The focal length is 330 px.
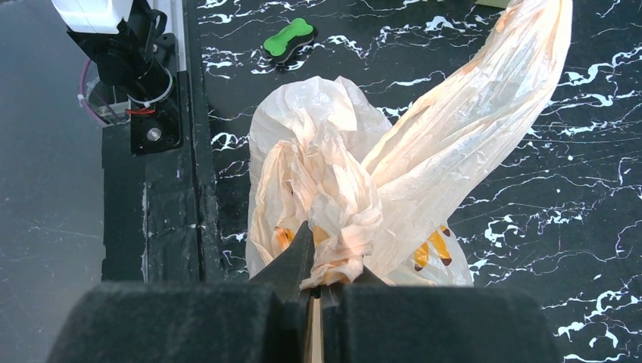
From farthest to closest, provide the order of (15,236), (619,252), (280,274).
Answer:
(15,236)
(619,252)
(280,274)

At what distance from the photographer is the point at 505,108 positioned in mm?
125

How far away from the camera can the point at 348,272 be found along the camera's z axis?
87 millimetres

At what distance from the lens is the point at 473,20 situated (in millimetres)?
483

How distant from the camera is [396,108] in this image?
0.44m

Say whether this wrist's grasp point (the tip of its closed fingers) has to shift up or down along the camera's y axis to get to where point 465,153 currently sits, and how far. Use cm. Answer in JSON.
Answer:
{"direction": "up", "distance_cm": 3.2}

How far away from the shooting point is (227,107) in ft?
1.52

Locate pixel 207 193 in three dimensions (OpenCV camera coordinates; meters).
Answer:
(-0.148, 0.012, 0.425)

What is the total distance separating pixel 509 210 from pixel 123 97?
54.5cm

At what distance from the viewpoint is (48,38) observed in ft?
1.72

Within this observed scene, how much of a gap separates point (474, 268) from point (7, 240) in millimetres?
580

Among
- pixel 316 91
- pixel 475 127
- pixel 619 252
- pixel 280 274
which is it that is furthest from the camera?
pixel 619 252

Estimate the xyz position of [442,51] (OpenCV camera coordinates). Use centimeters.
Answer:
(17.4, -19.1, 46.9)

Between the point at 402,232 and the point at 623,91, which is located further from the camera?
the point at 623,91

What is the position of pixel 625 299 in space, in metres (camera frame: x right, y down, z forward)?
(0.329, 0.125, 0.352)

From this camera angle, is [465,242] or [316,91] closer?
[316,91]

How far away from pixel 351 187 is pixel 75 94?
1.797 feet

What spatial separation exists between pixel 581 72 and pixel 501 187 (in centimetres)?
21.2

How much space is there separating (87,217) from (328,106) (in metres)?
0.36

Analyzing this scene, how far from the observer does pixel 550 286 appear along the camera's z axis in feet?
1.18

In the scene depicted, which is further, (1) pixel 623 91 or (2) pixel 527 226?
(1) pixel 623 91

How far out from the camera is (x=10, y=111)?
1.583 feet

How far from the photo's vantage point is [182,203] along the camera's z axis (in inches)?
16.60

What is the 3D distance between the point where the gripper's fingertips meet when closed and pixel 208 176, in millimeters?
320

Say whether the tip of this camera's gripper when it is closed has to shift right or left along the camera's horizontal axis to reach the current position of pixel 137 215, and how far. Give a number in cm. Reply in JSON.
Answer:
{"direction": "left", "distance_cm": 23.4}

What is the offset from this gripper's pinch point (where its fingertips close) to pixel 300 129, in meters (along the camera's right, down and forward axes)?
(-0.015, -0.061, 0.103)

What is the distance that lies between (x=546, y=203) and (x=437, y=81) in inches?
8.22
